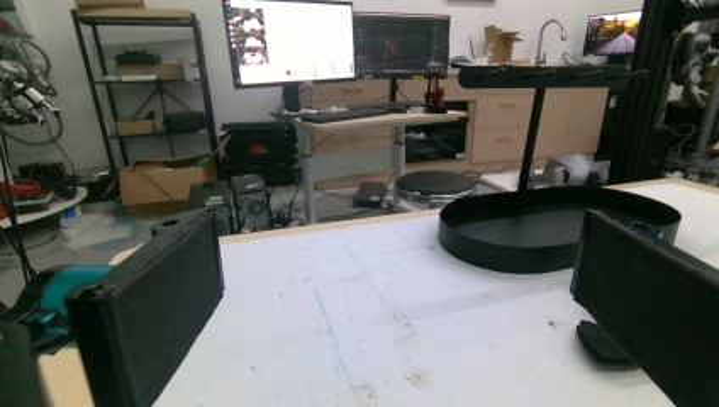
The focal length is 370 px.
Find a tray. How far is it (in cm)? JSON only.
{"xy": [560, 228], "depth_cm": 46.1}
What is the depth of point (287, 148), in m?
2.746
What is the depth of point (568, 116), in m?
3.175
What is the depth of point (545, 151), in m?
3.212
